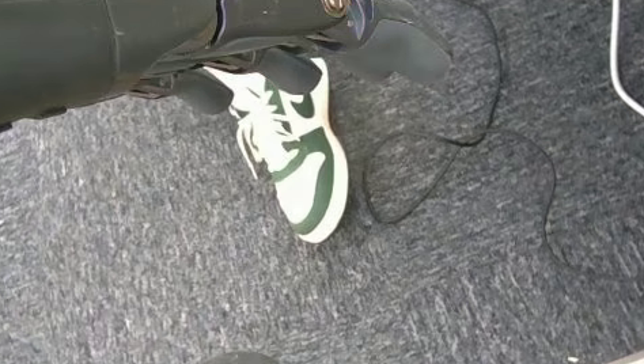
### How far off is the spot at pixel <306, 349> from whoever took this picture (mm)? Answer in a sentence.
The spot at pixel <306, 349> lies at roughly 685 mm from the camera.

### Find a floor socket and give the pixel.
I can't tell, because I don't see any floor socket.

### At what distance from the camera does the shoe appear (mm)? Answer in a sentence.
Looking through the camera, the shoe is about 670 mm away.

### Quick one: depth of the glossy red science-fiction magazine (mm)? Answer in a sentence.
I don't see the glossy red science-fiction magazine anywhere in the frame.

